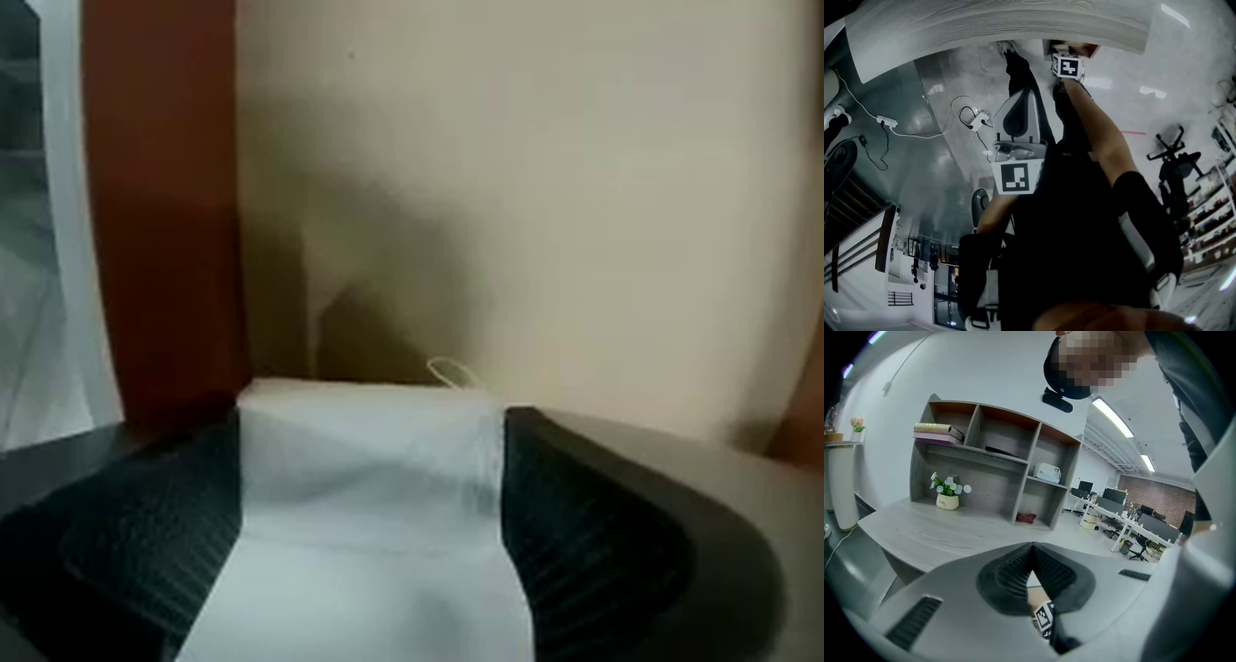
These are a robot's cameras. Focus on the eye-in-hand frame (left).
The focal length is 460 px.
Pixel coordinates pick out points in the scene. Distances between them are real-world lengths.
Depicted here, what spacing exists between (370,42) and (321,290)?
6.6cm

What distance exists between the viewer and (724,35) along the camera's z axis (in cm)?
8.3

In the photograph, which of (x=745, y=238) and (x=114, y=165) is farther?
(x=745, y=238)

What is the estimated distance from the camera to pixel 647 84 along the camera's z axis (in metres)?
0.09

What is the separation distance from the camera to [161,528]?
7.4cm

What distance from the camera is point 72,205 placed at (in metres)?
0.06

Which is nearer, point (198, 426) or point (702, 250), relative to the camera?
point (198, 426)

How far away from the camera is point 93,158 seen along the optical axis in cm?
6.2

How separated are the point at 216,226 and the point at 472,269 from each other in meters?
0.06

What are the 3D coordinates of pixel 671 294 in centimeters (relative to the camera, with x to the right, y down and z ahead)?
(6.9, -0.7, 11.7)

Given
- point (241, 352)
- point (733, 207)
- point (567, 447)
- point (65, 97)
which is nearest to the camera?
point (65, 97)

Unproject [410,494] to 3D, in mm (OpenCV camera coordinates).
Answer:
(0, 36, 105)

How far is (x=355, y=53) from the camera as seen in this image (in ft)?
0.30

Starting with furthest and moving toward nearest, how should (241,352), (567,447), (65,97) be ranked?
(241,352) > (567,447) > (65,97)

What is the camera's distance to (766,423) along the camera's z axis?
0.453 feet

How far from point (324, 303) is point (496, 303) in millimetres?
46

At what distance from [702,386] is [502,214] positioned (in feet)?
0.27

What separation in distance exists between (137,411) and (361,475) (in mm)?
51

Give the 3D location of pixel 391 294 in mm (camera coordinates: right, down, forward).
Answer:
(-5, -9, 122)

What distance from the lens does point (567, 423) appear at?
95 mm

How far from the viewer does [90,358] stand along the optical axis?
0.08 metres

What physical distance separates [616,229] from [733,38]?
0.182 feet

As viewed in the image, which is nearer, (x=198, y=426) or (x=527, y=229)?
(x=198, y=426)
